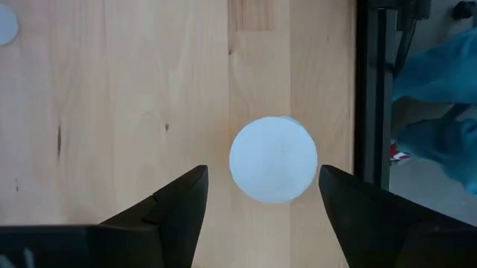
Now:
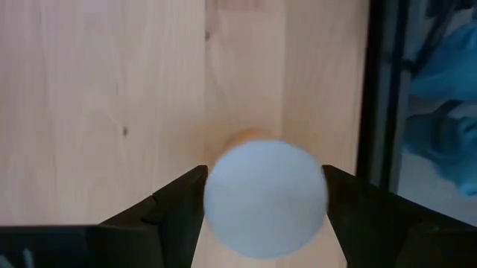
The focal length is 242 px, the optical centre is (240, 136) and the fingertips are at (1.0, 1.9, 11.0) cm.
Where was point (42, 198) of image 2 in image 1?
[101, 186]
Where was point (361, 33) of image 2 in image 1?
[350, 44]
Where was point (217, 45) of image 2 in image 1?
[237, 58]
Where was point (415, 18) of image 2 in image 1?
[391, 28]
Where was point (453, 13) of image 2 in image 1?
[414, 26]
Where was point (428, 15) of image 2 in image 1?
[398, 28]
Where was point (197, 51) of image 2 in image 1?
[222, 63]
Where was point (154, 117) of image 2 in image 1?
[189, 116]
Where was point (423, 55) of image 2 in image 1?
[399, 59]
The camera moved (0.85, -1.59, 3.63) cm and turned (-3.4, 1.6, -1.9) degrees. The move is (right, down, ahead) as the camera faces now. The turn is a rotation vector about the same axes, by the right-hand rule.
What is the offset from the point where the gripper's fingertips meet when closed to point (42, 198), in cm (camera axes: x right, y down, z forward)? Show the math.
In image 1: (101, 186)
Lens distortion: small
Corrected for the turn = (101, 186) rotated by (3.4, -1.6, 1.9) degrees = (92, 167)
Disparity in x = 92 - 42 = 50 px
Pixels from centre = 92 - 240 = -148 px
Depth = (focal length · move right - pixels from centre · move ahead) / disparity = (242 · 0.85 - (-148) · 3.63) / 50 = (205.7 - (-537.24)) / 50 = 742.94 / 50 = 14.9 cm
Right of the camera ≈ -12.4 cm
Down from the camera ≈ 3.9 cm
Offset = (right, down, depth) - fingertips = (-12.4, 3.9, 14.9) - (1.0, 1.9, 11.0) = (-13.4, 2.0, 3.9) cm
Would closing now pinch that exact spot? no
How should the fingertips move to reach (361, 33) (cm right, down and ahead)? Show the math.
In image 1: (350, 44)
Lens distortion: small
Corrected for the turn = (350, 44) rotated by (3.4, -1.6, 1.9) degrees = (348, 32)
Disparity in x = 348 - 361 = -13 px
Pixels from centre = 348 - 240 = 108 px
Depth = (focal length · move right - pixels from centre · move ahead) / disparity = (242 · 0.85 - 108 · 3.63) / (-13) = (205.7 - 392.04) / (-13) = -186.34 / (-13) = 14.3 cm
Right of the camera = (x - centre x) · depth / focal length = (361 - 240) · 14.3 / 242 = 7.2 cm
Down from the camera = (y - centre y) · depth / focal length = (33 - 136) · 14.3 / 242 = -6.1 cm
Offset = (right, down, depth) - fingertips = (7.2, -6.1, 14.3) - (1.0, 1.9, 11.0) = (6.2, -8.0, 3.3) cm
Would closing now pinch that exact spot? no
